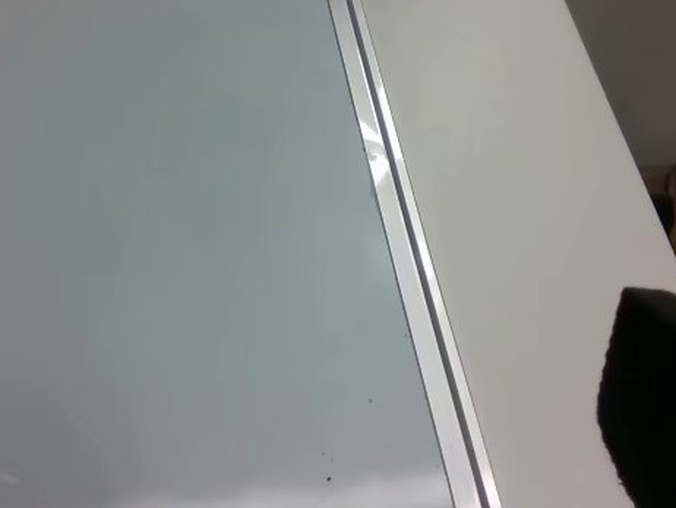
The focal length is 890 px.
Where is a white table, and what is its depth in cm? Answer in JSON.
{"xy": [509, 100], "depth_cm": 46.1}
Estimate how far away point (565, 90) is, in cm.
46.5
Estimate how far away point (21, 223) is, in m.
0.413
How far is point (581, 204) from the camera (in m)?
0.424
